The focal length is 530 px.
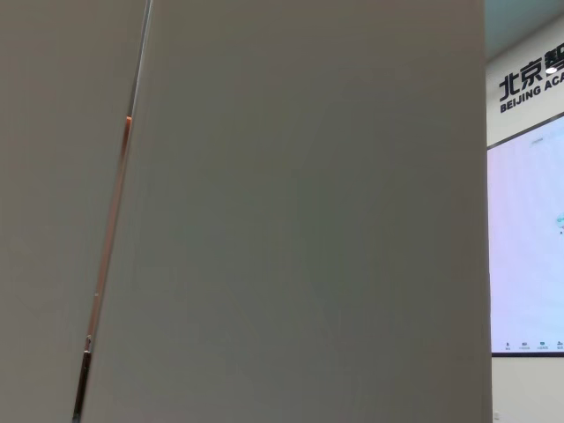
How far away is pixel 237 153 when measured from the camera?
48.0 centimetres

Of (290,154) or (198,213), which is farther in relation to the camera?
(290,154)

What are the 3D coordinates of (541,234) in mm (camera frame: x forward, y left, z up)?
(4951, -2329, -203)

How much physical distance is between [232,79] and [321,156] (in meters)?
0.112

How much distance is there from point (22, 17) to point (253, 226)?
0.806 ft

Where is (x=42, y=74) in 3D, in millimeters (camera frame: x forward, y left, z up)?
(415, 189, 106)

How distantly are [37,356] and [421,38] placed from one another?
1.659 ft

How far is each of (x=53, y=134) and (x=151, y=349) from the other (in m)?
0.181

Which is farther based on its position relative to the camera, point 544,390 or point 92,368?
point 544,390

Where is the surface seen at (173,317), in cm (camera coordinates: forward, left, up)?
(42.7, 9.2, -8.4)

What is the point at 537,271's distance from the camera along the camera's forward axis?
491.9cm

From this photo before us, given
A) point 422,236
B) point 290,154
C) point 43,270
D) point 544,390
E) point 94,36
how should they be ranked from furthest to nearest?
point 544,390
point 422,236
point 290,154
point 94,36
point 43,270

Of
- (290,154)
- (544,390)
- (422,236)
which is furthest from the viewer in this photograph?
(544,390)

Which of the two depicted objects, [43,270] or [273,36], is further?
[273,36]

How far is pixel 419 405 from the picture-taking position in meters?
0.528

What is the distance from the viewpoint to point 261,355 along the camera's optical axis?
45.7 cm

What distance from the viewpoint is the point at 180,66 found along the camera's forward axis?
0.468 m

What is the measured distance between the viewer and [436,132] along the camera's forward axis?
0.602 meters

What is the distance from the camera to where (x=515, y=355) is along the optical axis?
16.376 feet

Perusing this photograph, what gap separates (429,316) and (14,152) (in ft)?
1.345

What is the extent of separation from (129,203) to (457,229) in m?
0.355

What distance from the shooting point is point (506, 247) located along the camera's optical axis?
5220 millimetres

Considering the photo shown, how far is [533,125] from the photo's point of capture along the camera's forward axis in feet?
17.246
